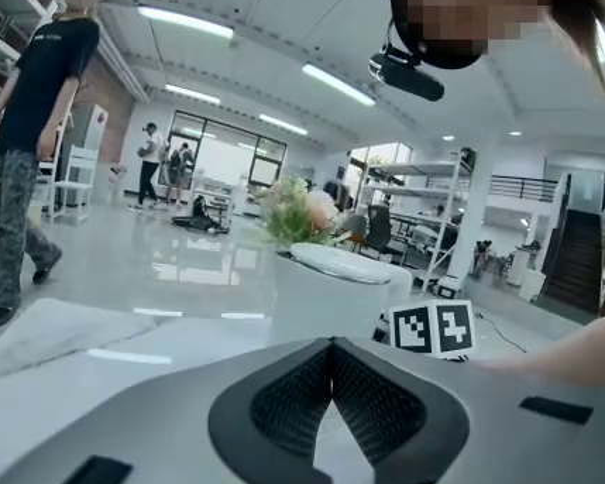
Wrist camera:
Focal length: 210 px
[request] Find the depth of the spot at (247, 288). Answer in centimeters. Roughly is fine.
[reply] roughly 191 cm
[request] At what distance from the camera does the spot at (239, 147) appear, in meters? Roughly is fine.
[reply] roughly 5.32 m
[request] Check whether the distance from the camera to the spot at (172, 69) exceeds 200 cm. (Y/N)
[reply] Y
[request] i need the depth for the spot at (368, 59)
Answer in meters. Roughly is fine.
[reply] roughly 2.33 m
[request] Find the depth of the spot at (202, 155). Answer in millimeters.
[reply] roughly 5197 mm
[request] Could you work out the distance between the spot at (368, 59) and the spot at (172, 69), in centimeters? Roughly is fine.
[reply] roughly 396 cm
